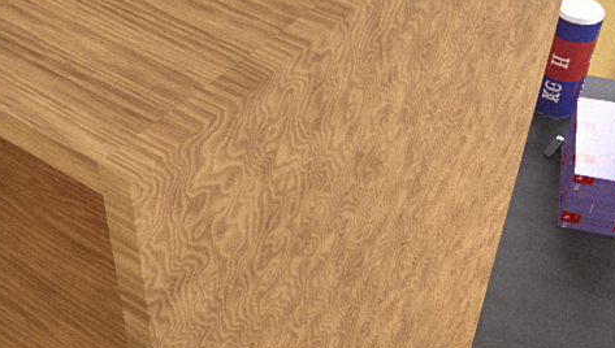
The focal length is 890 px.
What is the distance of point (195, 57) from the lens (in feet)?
0.809

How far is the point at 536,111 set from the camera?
1061mm

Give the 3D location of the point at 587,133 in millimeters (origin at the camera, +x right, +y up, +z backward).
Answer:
(284, 41, -923)

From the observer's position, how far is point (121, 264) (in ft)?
0.762

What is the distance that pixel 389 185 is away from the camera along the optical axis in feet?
1.162

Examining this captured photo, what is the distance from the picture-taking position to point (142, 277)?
229 millimetres

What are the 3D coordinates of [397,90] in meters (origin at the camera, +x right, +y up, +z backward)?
(0.032, 0.030, -0.320)

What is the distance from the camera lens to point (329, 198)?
1.016 feet

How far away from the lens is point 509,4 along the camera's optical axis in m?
0.383

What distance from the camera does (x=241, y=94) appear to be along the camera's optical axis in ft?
0.767

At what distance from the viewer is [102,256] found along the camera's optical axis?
52.2cm
